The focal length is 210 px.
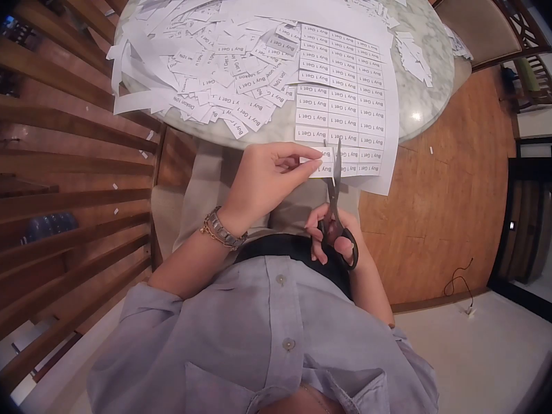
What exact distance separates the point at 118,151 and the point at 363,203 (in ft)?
4.691

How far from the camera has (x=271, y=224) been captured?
0.415 m

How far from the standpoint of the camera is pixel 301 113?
0.235 metres

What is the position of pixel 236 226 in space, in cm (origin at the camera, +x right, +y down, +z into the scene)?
(-3.8, 1.9, 20.1)

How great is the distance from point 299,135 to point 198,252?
0.573 feet

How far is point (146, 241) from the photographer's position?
2.894 feet

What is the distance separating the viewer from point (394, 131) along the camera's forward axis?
0.237 metres

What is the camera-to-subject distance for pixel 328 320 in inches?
7.78

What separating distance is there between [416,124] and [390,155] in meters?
0.074

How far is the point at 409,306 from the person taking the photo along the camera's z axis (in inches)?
43.86

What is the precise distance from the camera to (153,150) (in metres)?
0.853

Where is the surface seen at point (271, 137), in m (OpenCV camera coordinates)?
(-0.005, -0.080, 0.237)

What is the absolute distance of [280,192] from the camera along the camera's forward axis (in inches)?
7.98

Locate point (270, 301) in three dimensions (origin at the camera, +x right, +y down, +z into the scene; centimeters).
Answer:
(-0.6, 10.1, 21.2)

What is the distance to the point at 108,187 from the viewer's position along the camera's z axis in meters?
1.000
